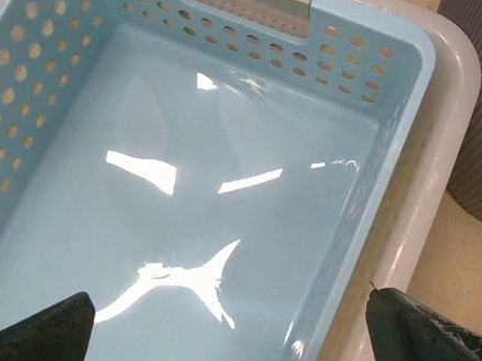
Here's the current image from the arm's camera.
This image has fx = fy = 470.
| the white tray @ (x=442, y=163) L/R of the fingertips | right |
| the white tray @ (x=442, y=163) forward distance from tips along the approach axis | 9.0 centimetres |
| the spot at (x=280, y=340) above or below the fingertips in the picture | below |
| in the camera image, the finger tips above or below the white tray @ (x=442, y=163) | below |
